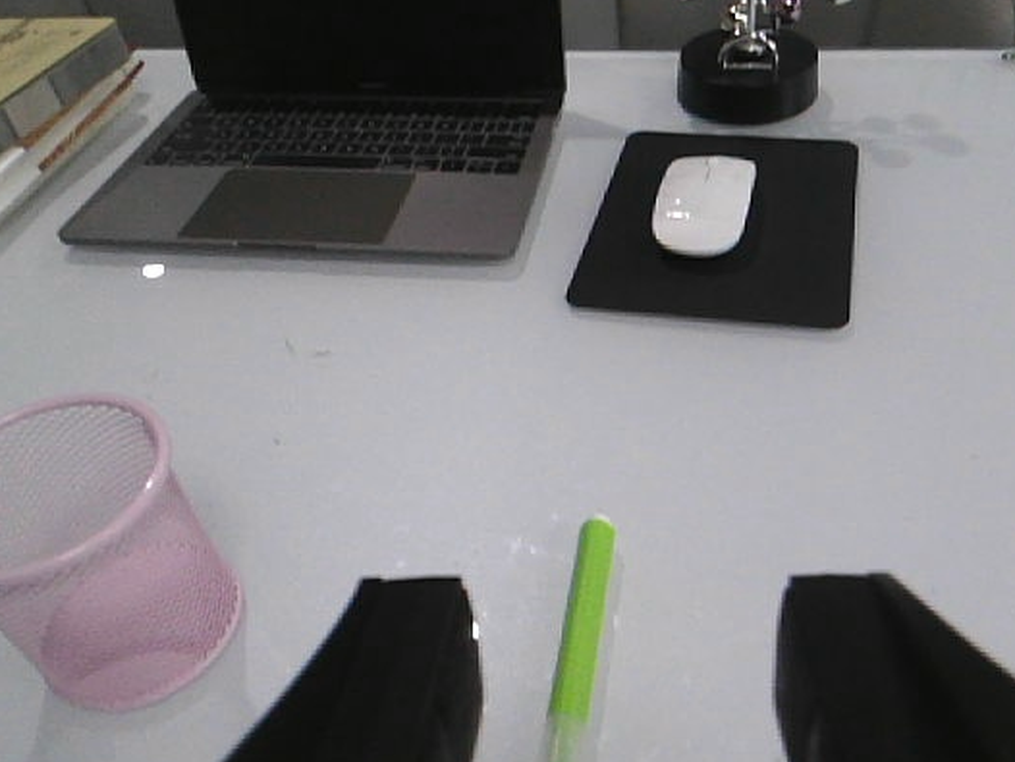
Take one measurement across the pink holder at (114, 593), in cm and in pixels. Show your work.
Actual size ~ 12.5 cm
Opposite edges: (24, 410), (161, 697)
Size in the image = sqrt((161 - 24)**2 + (697 - 410)**2) = 318 px
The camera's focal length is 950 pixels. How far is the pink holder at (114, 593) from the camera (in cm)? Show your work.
Depth = focal length * actual size / size in the image = 950 * 12.5 / 318 = 37.3 cm
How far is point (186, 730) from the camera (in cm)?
37.7
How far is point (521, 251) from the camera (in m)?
0.596
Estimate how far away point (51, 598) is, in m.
0.327
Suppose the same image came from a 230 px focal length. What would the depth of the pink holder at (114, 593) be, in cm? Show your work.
Depth = focal length * actual size / size in the image = 230 * 12.5 / 318 = 9.0 cm
